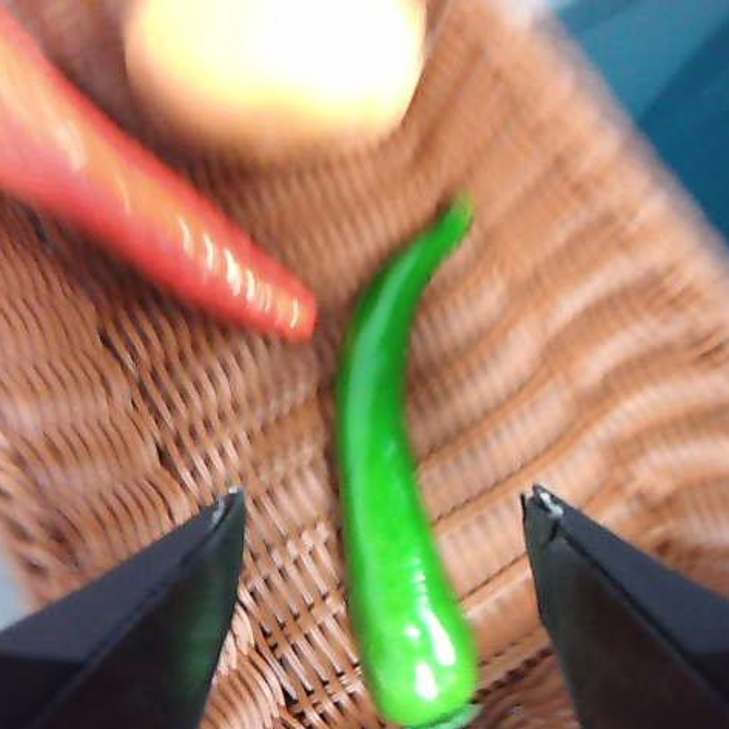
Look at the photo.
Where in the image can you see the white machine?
I don't see the white machine anywhere in the frame.
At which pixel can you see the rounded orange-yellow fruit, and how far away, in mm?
(276, 63), 204 millimeters
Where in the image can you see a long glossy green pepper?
(392, 510)
